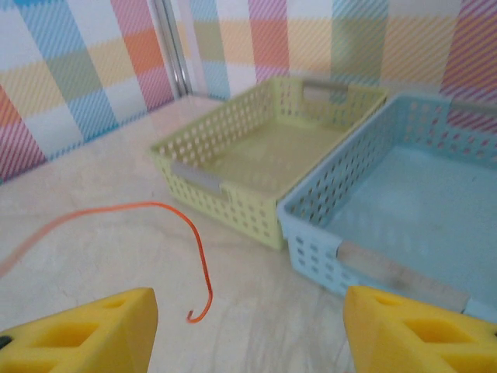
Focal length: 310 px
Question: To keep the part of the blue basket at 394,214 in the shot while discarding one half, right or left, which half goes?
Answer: Left.

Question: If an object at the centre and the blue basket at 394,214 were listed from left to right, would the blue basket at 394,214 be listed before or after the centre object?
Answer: After.

